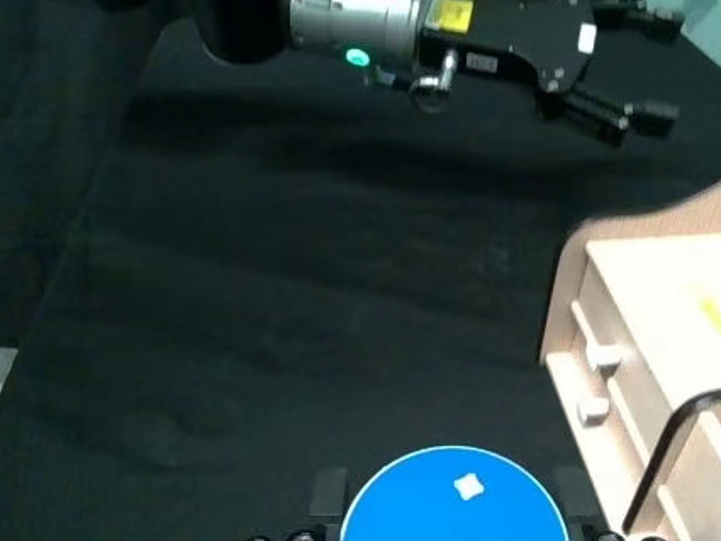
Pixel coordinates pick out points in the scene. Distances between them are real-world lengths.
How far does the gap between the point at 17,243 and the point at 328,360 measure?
849 mm

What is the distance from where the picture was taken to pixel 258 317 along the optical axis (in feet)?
1.311

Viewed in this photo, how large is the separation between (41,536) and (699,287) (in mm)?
306

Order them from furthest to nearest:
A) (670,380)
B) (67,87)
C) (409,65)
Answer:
(67,87), (409,65), (670,380)

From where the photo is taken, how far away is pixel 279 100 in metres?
0.624

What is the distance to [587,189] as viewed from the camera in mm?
502

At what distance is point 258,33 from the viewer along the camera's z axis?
1.330ft

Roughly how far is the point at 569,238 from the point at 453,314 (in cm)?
10.6

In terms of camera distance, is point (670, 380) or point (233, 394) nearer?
point (670, 380)

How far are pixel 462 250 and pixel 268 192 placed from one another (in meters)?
0.155

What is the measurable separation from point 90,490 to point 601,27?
37.3cm

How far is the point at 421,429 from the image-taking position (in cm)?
33.2

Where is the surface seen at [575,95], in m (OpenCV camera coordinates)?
(0.116, -0.095, 0.353)

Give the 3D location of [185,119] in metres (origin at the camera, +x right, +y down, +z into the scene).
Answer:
(-0.150, -0.131, 0.595)

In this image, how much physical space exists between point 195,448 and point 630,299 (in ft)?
0.705

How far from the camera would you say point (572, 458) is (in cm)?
31.5

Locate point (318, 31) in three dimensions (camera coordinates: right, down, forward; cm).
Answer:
(-2.4, -13.7, 38.9)

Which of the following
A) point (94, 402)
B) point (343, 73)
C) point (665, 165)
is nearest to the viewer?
point (94, 402)

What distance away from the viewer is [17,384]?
0.364m

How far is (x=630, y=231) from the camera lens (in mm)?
308

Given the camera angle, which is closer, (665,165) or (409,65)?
(409,65)

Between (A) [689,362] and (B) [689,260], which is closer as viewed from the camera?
(A) [689,362]

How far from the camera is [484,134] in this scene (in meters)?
0.569
